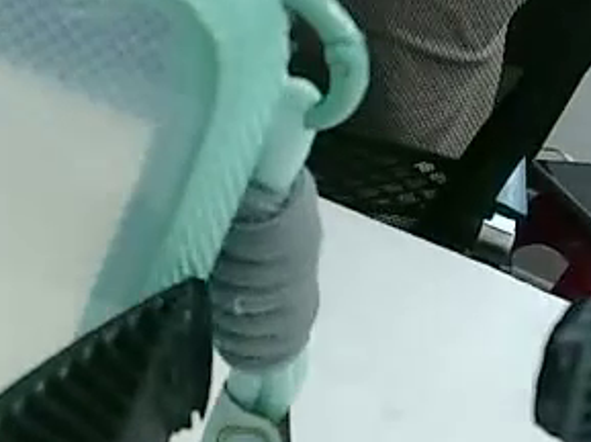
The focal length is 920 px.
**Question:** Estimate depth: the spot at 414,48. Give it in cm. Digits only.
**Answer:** 65.8

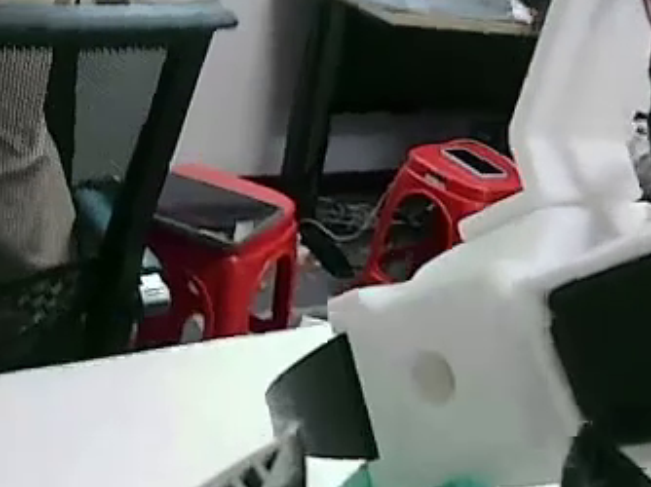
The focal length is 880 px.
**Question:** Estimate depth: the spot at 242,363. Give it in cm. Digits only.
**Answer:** 55.3

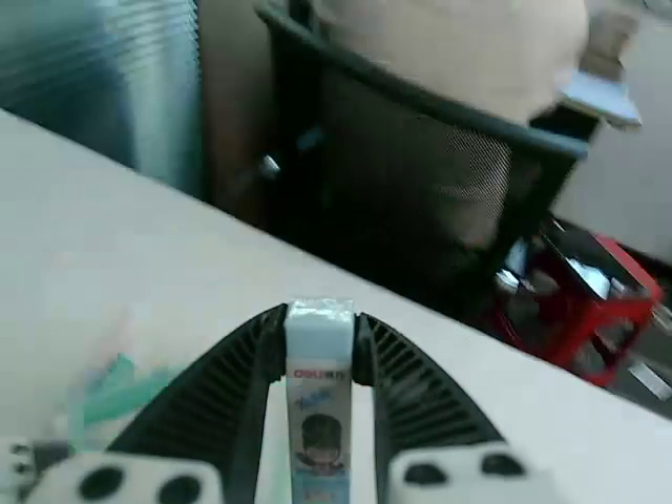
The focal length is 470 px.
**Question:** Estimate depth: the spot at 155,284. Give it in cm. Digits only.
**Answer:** 52.5

